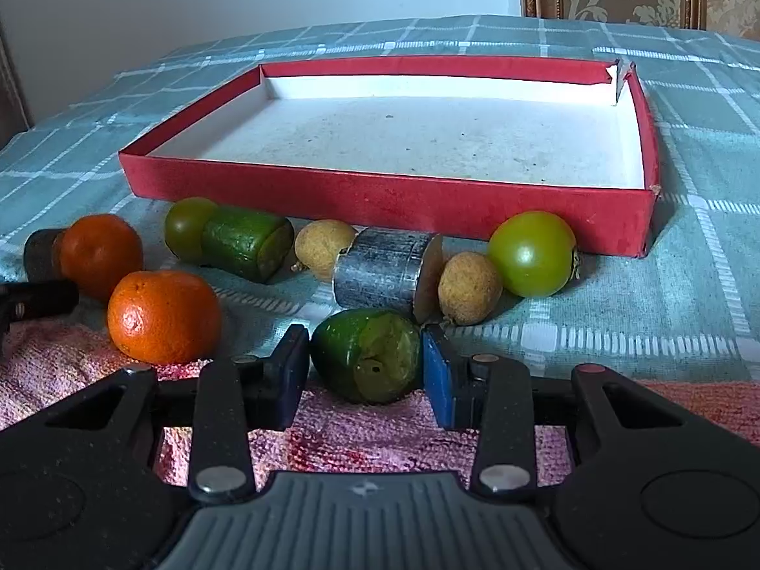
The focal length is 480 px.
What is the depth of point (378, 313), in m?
0.137
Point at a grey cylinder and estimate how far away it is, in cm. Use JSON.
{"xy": [384, 276], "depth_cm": 17.0}
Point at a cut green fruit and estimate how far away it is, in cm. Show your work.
Position in the image: (368, 354)
Edges: (366, 308), (366, 404)
Size in the image = 404 − 308 = 96 px
True size ≈ 2.8 cm
Depth = focal length × true size / size in the image = 480 × 2.8 / 96 = 14.0 cm
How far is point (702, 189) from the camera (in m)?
0.229
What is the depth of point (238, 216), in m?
0.213
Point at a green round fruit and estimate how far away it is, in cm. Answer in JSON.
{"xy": [532, 253], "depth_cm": 17.2}
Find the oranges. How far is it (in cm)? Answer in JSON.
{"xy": [164, 317], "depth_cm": 15.9}
